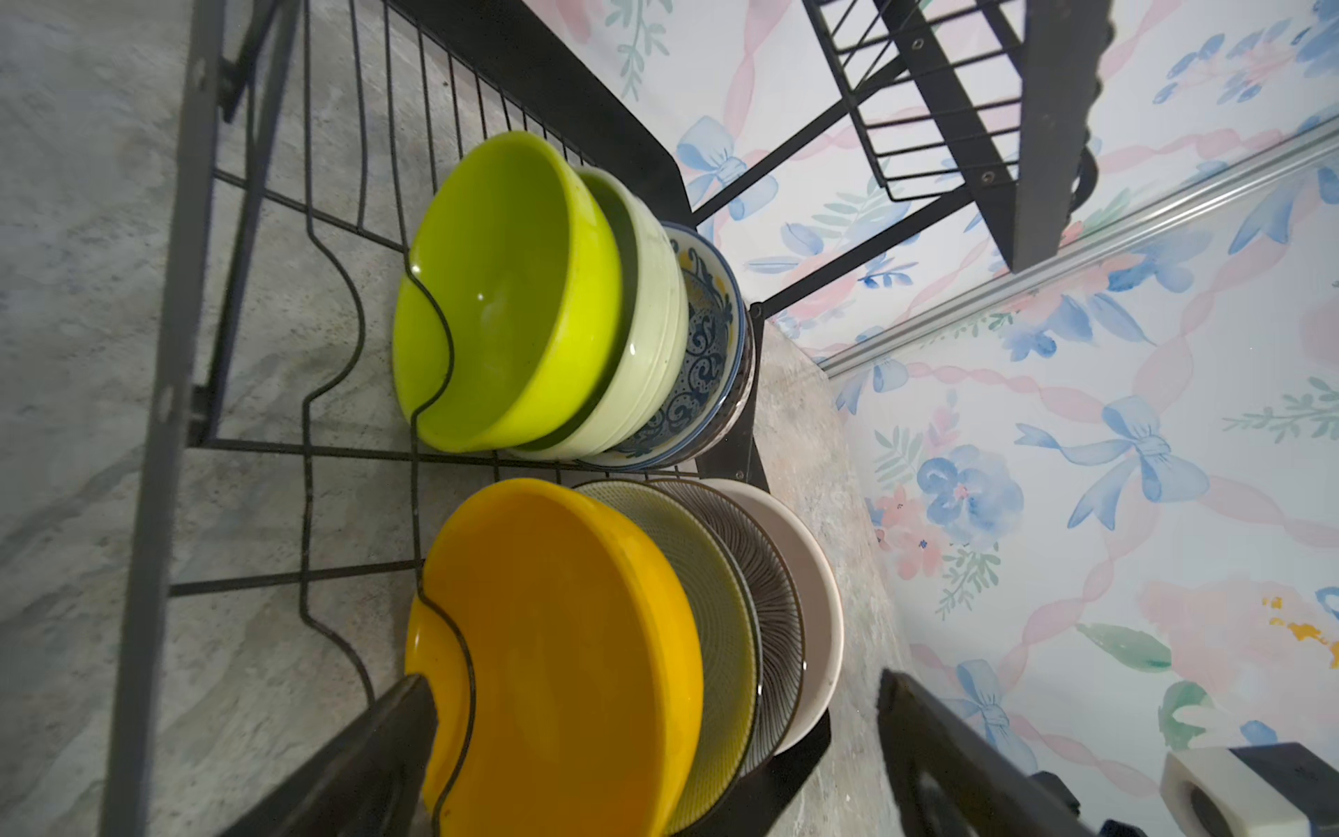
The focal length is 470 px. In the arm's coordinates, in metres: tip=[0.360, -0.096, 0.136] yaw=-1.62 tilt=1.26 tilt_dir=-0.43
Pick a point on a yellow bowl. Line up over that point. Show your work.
Yellow bowl: pixel (560, 591)
Where the gripper would land: (396, 726)
Error right in the picture ≈ 0.009 m
Error up in the picture ≈ 0.030 m
Picture right, in the arm's axes = (cos(yaw), sin(yaw)) = (cos(-1.62), sin(-1.62)) = (-0.049, -0.999)
Picture up, in the arm's axes = (-sin(yaw), cos(yaw)) = (0.999, -0.049)
Move = error right * picture right + error up * picture up = 0.009 * (-0.049, -0.999) + 0.030 * (0.999, -0.049) = (0.030, -0.010) m
New position = tip + move = (0.360, -0.096) + (0.030, -0.010) = (0.390, -0.106) m
Distance to move = sqrt(0.030^2 + (-0.010)^2) = 0.032 m
Lined up before moving (within 0.02 m)? 0.032 >= 0.02, so no
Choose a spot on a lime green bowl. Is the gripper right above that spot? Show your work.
Lime green bowl: pixel (513, 254)
Where the gripper would land: (396, 726)
Error right in the picture ≈ -0.029 m (as if seen from straight overhead; perspective puts the point's pixel right of the landing spot)
Error up in the picture ≈ 0.152 m
Picture right, in the arm's axes = (cos(yaw), sin(yaw)) = (cos(-1.62), sin(-1.62)) = (-0.049, -0.999)
Picture up, in the arm's axes = (-sin(yaw), cos(yaw)) = (0.999, -0.049)
Move = error right * picture right + error up * picture up = -0.029 * (-0.049, -0.999) + 0.152 * (0.999, -0.049) = (0.153, 0.022) m
New position = tip + move = (0.360, -0.096) + (0.153, 0.022) = (0.513, -0.074) m
Distance to move = sqrt(0.153^2 + 0.022^2) = 0.155 m
Lined up (within 0.02 m)? 0.155 >= 0.02, so no
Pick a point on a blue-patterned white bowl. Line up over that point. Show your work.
Blue-patterned white bowl: pixel (657, 446)
Where the gripper would land: (396, 726)
Error right in the picture ≈ 0.052 m
Error up in the picture ≈ 0.101 m
Picture right, in the arm's axes = (cos(yaw), sin(yaw)) = (cos(-1.62), sin(-1.62)) = (-0.049, -0.999)
Picture up, in the arm's axes = (-sin(yaw), cos(yaw)) = (0.999, -0.049)
Move = error right * picture right + error up * picture up = 0.052 * (-0.049, -0.999) + 0.101 * (0.999, -0.049) = (0.098, -0.057) m
New position = tip + move = (0.360, -0.096) + (0.098, -0.057) = (0.458, -0.153) m
Distance to move = sqrt(0.098^2 + (-0.057)^2) = 0.113 m
Lined up before moving (within 0.02 m)? 0.113 >= 0.02, so no
